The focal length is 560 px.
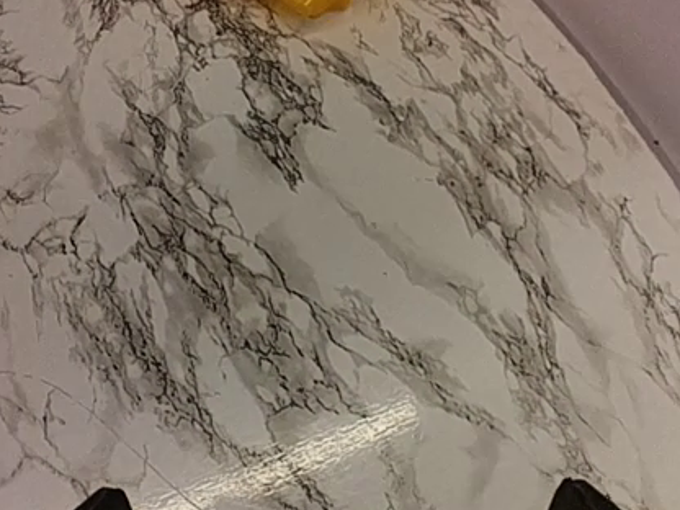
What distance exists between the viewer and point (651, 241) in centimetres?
40.0

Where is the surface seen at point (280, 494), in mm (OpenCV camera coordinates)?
(-31, 125, 276)

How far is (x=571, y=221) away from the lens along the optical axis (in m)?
0.39

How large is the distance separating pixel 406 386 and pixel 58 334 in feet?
0.66

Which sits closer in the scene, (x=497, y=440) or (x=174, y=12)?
(x=497, y=440)

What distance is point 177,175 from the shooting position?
346 millimetres

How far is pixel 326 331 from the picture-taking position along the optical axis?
320 millimetres

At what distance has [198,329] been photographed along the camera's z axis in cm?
30.6

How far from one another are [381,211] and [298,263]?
0.221 feet

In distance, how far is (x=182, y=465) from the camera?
0.27m

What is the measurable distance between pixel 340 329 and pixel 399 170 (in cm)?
12.2

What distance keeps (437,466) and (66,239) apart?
0.25m

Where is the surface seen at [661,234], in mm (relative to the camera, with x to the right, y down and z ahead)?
(260, -15, 406)

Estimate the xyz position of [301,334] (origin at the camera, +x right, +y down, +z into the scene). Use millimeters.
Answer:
(-22, 45, 317)

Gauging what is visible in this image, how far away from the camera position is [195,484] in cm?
27.0

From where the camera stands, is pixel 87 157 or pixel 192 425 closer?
pixel 192 425

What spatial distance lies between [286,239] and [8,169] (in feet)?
0.63

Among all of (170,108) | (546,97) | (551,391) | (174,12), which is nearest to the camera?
(551,391)

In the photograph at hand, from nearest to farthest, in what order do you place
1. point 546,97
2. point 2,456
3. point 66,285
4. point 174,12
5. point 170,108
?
point 2,456, point 66,285, point 170,108, point 174,12, point 546,97

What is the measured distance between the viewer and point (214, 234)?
0.33 m

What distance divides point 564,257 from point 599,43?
0.26 metres

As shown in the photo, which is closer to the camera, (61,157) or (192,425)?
(192,425)

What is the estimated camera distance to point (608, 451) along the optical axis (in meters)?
0.32
